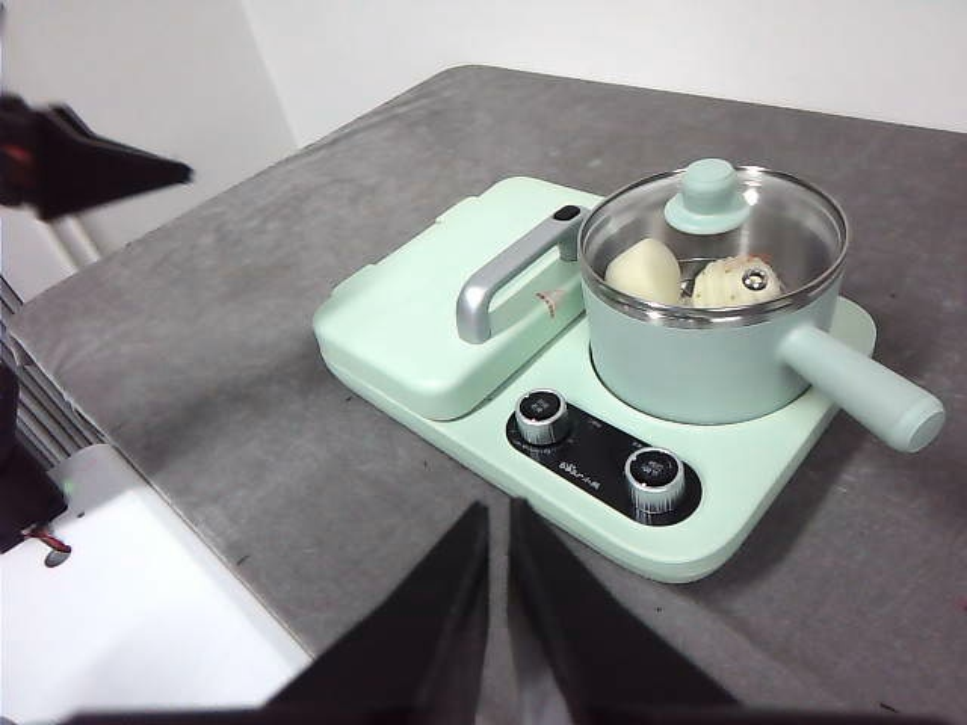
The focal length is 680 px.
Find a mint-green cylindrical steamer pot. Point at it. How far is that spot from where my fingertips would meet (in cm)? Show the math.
Where the fingertips would meet: pixel (501, 524), depth ≈ 12.3 cm
Mint-green cylindrical steamer pot: pixel (683, 363), depth ≈ 39.3 cm
Forward = object depth - fingertip depth = 39.3 - 12.3 = 27.0 cm
Right of the fingertips ≈ 10.7 cm
Down from the fingertips ≈ -2.8 cm
Total distance = √(forward² + right² + down²) = √(27.0² + 10.7² + (-2.8)²) = 29.2 cm
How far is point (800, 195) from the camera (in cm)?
42.9
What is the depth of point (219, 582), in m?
0.47
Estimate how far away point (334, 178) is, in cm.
90.5
